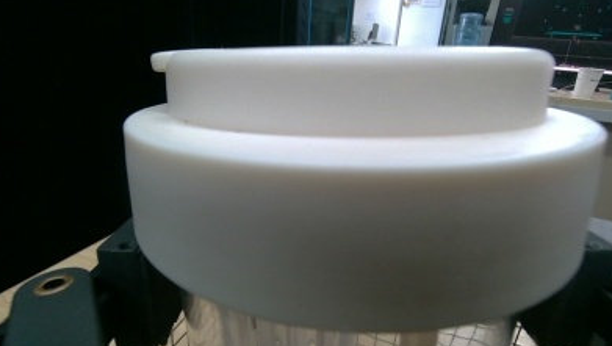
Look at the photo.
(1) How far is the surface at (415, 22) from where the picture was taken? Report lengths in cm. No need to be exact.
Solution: Approximately 395 centimeters.
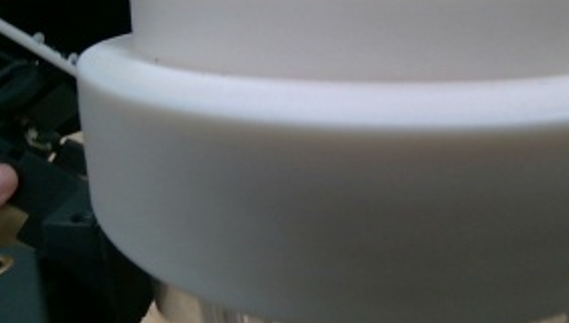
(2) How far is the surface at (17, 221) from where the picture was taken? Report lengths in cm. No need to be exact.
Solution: Approximately 33 centimeters.
